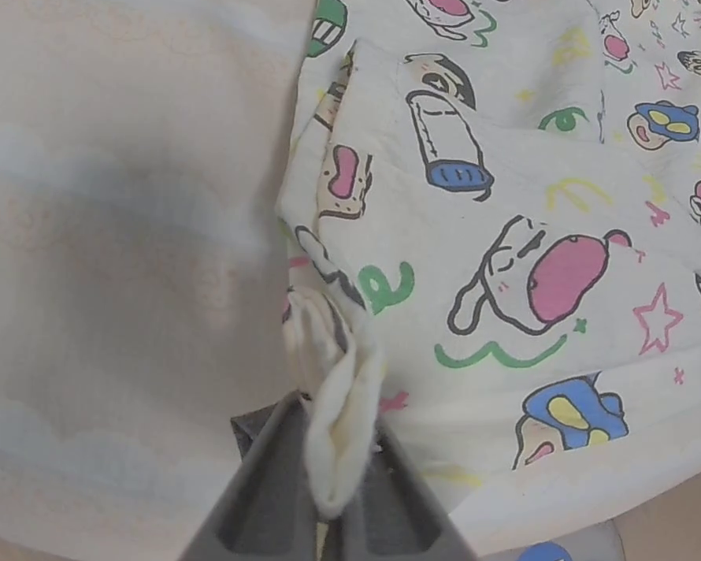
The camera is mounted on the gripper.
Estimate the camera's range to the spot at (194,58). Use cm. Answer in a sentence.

The spot at (194,58) has a depth from the camera of 11.9 cm.

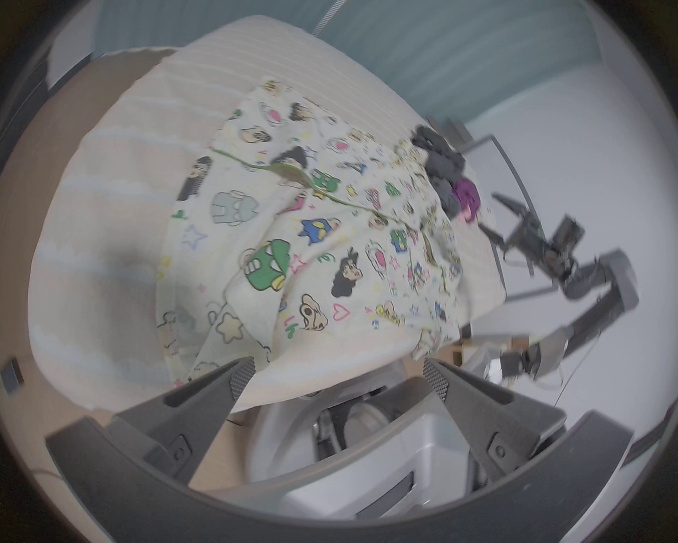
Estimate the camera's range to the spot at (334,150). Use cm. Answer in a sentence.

The spot at (334,150) has a depth from the camera of 28.7 cm.

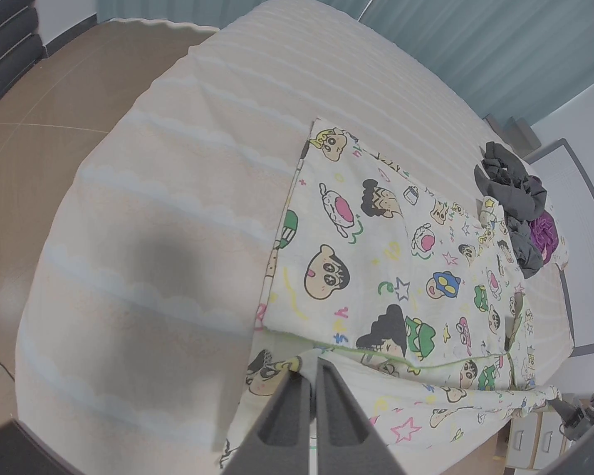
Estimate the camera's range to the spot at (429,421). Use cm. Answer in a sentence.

The spot at (429,421) has a depth from the camera of 13.6 cm.

